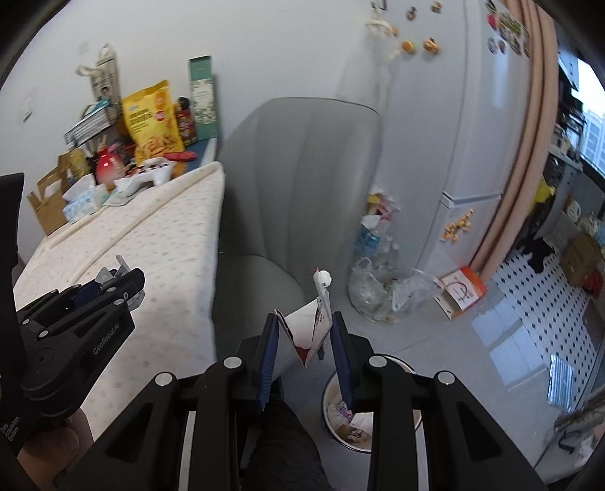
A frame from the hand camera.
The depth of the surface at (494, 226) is 34.1 in.
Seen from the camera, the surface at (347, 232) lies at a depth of 14.1 in.
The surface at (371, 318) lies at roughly 39.9 in from the camera.
